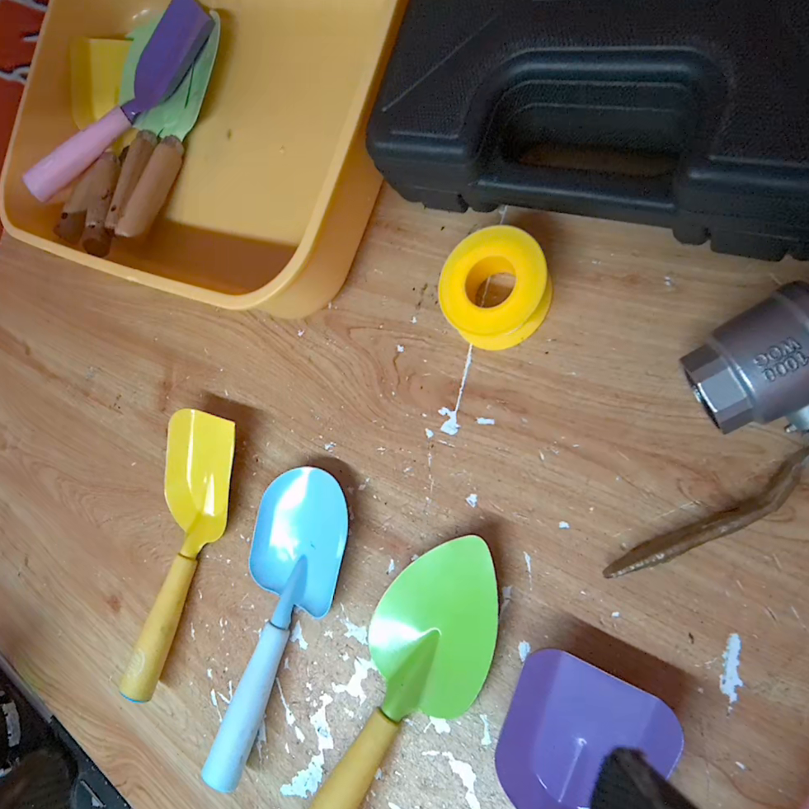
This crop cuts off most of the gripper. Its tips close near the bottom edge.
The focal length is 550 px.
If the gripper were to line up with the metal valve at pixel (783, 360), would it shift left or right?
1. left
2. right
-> 2. right
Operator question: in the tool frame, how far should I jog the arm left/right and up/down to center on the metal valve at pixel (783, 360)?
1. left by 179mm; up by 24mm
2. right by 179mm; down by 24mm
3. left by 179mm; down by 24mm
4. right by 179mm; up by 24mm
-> 4. right by 179mm; up by 24mm
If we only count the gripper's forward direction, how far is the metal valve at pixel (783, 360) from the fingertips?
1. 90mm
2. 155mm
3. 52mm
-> 2. 155mm
